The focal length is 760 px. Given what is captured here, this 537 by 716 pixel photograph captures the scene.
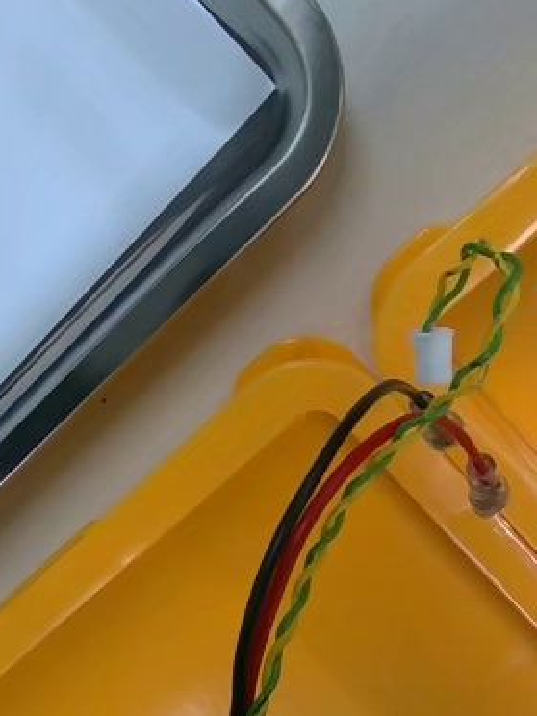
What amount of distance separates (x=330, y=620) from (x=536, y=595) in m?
0.099

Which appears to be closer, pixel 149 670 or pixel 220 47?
pixel 220 47

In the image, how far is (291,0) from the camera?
0.219 meters

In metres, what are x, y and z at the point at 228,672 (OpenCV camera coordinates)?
(-0.017, 0.130, 0.304)

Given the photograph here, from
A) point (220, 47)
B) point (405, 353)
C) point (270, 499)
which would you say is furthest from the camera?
point (270, 499)

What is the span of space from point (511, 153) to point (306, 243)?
0.240 ft

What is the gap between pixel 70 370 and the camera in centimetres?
24.6

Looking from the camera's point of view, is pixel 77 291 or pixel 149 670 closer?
pixel 77 291

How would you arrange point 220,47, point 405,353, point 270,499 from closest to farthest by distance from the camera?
point 405,353 → point 220,47 → point 270,499

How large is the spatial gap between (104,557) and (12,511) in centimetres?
8.5

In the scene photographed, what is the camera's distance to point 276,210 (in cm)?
23.2

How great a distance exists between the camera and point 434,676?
0.302m

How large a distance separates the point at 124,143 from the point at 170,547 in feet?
0.491

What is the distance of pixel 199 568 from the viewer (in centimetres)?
29.3

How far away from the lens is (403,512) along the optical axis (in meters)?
0.286

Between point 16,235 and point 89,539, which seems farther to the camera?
point 16,235

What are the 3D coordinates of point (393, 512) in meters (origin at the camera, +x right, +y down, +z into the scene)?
(0.047, 0.059, 0.287)

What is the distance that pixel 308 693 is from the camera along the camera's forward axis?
30.5 centimetres

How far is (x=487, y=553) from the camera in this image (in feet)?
0.721

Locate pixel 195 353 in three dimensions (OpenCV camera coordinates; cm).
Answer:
(-2.6, -0.1, 27.5)

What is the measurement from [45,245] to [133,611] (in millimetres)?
146

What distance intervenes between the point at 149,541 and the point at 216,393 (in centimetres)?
7.3

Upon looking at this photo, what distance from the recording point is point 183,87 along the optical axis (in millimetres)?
251
